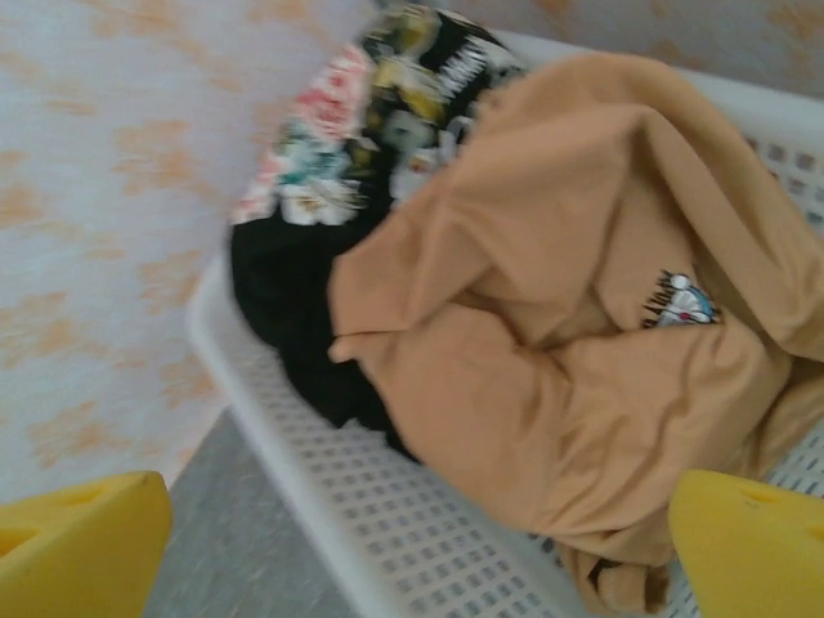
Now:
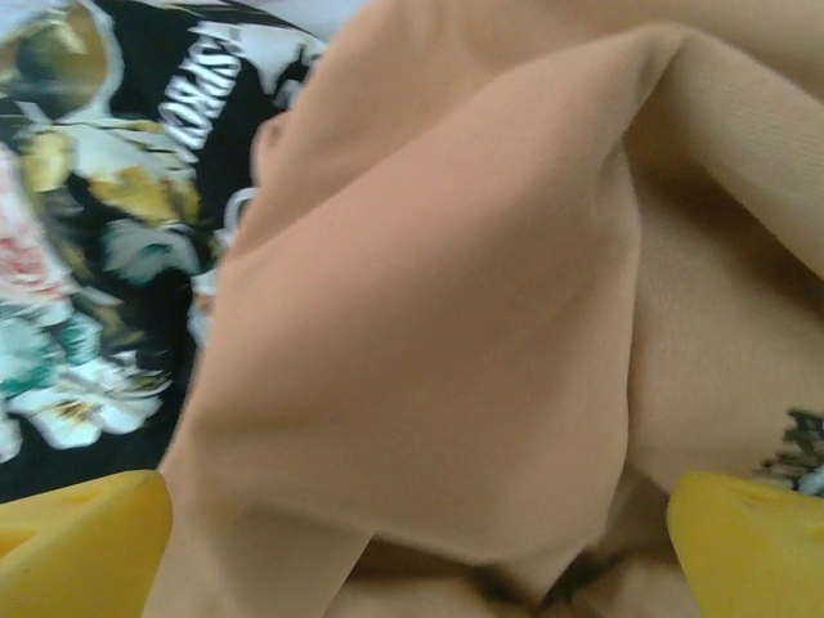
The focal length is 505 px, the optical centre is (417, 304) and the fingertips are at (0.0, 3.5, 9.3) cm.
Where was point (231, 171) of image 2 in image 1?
[462, 107]
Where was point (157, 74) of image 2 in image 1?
[445, 52]
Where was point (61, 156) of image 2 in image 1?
[392, 73]
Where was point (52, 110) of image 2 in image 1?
[394, 51]
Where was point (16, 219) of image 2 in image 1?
[353, 94]
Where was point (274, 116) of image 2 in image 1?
[487, 89]
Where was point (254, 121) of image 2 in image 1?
[478, 88]
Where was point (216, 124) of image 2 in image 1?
[469, 84]
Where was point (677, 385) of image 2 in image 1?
[625, 246]
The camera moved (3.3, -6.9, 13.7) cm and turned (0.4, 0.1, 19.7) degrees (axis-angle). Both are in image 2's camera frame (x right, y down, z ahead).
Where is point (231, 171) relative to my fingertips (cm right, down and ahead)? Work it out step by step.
In image 1: (462, 107)
Lens distortion: small
With the camera's turn undone = (462, 107) rotated by (-0.4, -0.1, -19.7) degrees = (393, 108)
Parallax in x = 393 - 231 = 162 px
Pixels from centre = 393 - 417 = -24 px
Depth = (focal length * move right - pixels from centre * move ahead) / parallax = (505 * 3.3 - (-24) * 13.7) / 162 = (1666.5 - (-328.8)) / 162 = 1995.3 / 162 = 12.3 cm
Right of the camera = (x - centre x) * depth / focal length = (231 - 417) * 12.3 / 505 = -4.5 cm
Down from the camera = (y - centre y) * depth / focal length = (171 - 304) * 12.3 / 505 = -3.2 cm
Offset = (right, down, depth) - fingertips = (-4.5, -3.2, 12.3) - (0.0, 3.5, 9.3) = (-4.5, -6.7, 3.0) cm
Would the fingertips close on that exact spot? no
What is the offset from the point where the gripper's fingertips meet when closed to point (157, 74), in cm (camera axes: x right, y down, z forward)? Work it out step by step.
In image 1: (445, 52)
Lens distortion: small
With the camera's turn undone = (445, 52) rotated by (-0.4, -0.1, -19.7) degrees = (358, 62)
Parallax in x = 358 - 157 = 201 px
Pixels from centre = 358 - 417 = -59 px
Depth = (focal length * move right - pixels from centre * move ahead) / parallax = (505 * 3.3 - (-59) * 13.7) / 201 = (1666.5 - (-808.3)) / 201 = 2474.8 / 201 = 12.3 cm
Right of the camera = (x - centre x) * depth / focal length = (157 - 417) * 12.3 / 505 = -6.3 cm
Down from the camera = (y - centre y) * depth / focal length = (74 - 304) * 12.3 / 505 = -5.6 cm
Offset = (right, down, depth) - fingertips = (-6.3, -5.6, 12.3) - (0.0, 3.5, 9.3) = (-6.3, -9.1, 3.0) cm
Would the fingertips close on that exact spot? no
